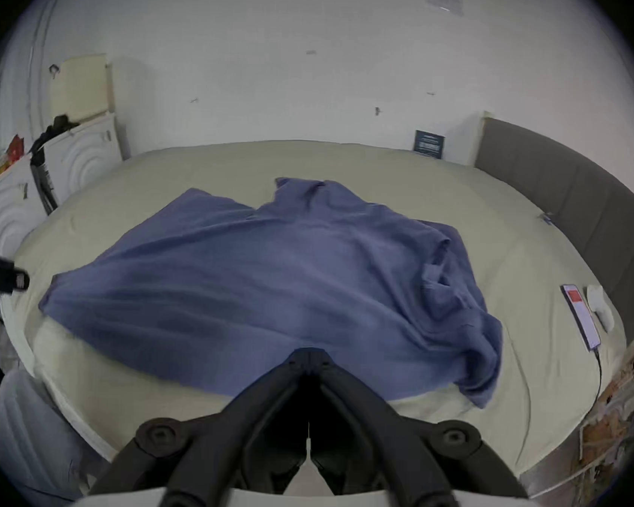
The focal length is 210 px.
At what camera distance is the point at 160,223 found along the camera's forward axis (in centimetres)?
28.7

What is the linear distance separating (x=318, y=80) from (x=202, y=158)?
65.2cm

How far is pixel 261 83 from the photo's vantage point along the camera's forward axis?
81.1 centimetres

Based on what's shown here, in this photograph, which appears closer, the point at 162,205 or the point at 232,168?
the point at 162,205

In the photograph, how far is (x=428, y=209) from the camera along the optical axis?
1.346 ft

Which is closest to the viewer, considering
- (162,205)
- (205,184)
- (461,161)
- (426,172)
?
(162,205)

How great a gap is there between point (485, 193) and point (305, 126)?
861mm

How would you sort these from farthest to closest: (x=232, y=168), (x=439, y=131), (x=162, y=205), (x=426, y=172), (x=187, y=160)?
(x=439, y=131) → (x=187, y=160) → (x=426, y=172) → (x=232, y=168) → (x=162, y=205)

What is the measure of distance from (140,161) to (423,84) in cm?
150.3

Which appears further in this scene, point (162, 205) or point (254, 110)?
point (254, 110)

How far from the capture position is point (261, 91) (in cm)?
84.0

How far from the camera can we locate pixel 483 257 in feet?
0.974

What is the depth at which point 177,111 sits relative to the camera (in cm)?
86.8

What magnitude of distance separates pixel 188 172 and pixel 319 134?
68.8 cm

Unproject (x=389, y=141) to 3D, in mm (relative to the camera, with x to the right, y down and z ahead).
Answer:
(380, -582, 975)

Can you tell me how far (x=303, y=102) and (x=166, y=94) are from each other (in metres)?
0.826

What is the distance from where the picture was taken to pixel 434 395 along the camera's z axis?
14.8 cm

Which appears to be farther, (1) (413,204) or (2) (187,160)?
(2) (187,160)

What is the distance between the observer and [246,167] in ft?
1.866

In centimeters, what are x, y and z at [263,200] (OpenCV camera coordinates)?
(-10.4, -10.2, 39.7)

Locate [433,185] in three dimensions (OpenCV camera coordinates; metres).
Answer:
(0.334, -0.196, 0.535)

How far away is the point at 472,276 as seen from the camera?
0.249m

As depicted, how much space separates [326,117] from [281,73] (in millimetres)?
321
